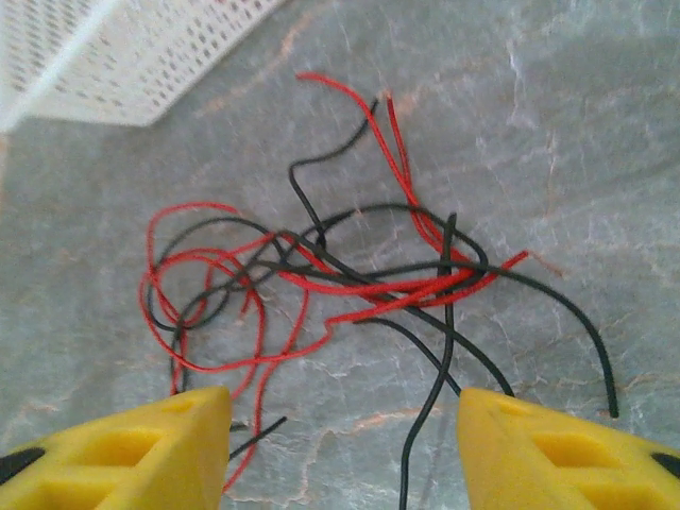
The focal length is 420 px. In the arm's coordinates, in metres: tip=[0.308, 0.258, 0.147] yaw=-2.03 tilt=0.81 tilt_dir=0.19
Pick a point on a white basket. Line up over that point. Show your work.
White basket: pixel (90, 61)
Where the gripper would land: (484, 361)
Error right in the picture ≈ -0.203 m
Error up in the picture ≈ 0.175 m
Picture right, in the arm's axes = (cos(yaw), sin(yaw)) = (cos(-2.03), sin(-2.03)) = (-0.443, -0.896)
Picture up, in the arm's axes = (-sin(yaw), cos(yaw)) = (0.896, -0.443)
Move = error right × picture right + error up × picture up = -0.203 × (-0.443, -0.896) + 0.175 × (0.896, -0.443) = (0.247, 0.104) m
Target = tip + move = (0.308, 0.258) + (0.247, 0.104) = (0.555, 0.362) m
Distance to move = √(0.247² + 0.104²) = 0.268 m
Already lined up (within 0.02 m)? 0.268 ≥ 0.02, so no
